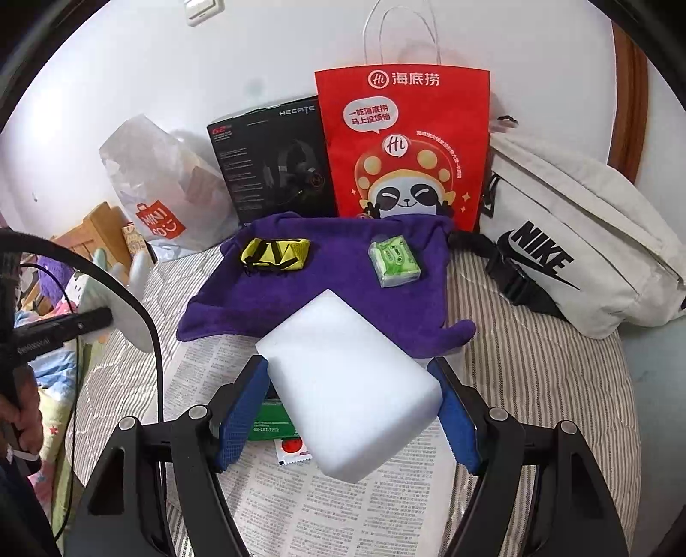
**From the camera, how far is the newspaper located at (309,510)? Round it.**
7 in

**What's the 3D distance the green tissue pack located at (395,264) to the yellow-black pouch located at (277,253)? Round it.**
7 in

**How far is the white sponge block located at (343,381) from me, looking through this camera? Round it.**
4 in

**Is the yellow-black pouch located at (277,253) further back in the scene than the red paper bag located at (407,146)?**
Yes

**What is the depth value of the purple towel located at (343,274)? Round it.**
15 in

